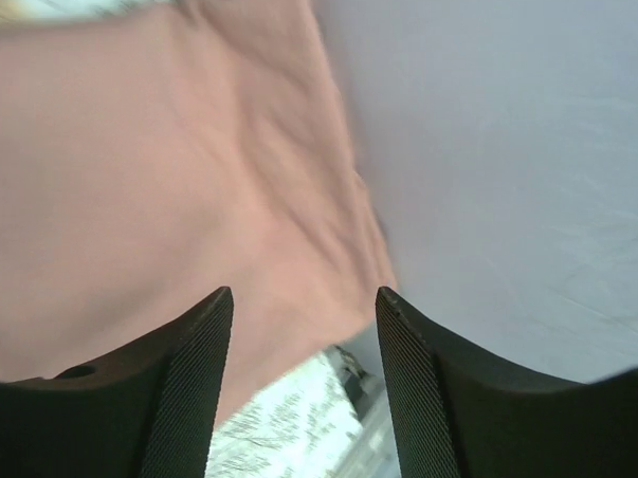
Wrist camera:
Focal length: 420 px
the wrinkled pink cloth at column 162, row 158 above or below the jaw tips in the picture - above
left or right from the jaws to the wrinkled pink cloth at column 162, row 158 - left
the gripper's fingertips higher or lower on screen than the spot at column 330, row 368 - higher
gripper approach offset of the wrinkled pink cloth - 7.7 centimeters
